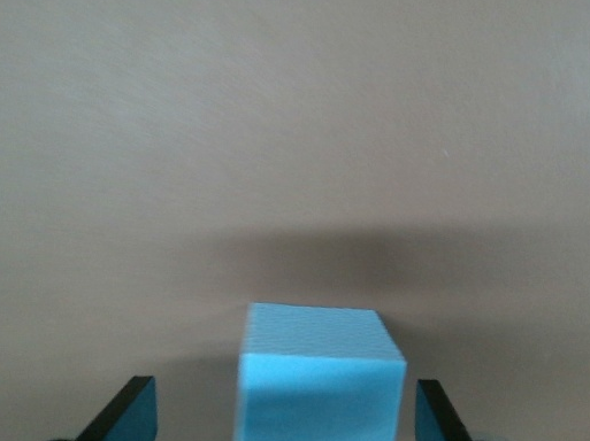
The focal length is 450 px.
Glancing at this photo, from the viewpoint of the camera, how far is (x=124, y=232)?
20.5 centimetres

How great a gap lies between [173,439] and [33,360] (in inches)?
2.97

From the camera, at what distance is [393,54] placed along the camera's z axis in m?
0.197

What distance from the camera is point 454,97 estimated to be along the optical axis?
0.200 meters

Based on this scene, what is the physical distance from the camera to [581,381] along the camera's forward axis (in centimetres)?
22.0

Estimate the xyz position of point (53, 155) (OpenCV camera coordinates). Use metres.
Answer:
(-0.106, -0.029, 0.200)

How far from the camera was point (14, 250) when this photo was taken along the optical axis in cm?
20.5

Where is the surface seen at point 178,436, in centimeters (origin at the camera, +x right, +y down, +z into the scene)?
(-5.7, 10.6, 22.0)

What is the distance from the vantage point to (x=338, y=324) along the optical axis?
0.613ft

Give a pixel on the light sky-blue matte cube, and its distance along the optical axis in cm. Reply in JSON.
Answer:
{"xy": [314, 400], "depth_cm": 15.1}

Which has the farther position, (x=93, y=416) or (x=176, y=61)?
(x=93, y=416)

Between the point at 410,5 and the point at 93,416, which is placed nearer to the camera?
the point at 410,5

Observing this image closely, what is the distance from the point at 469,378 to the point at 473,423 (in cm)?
2.4

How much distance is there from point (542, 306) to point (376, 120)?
4.86 inches

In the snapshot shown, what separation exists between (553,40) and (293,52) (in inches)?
4.69

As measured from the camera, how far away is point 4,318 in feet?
0.687

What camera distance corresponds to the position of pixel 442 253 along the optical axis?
210 mm
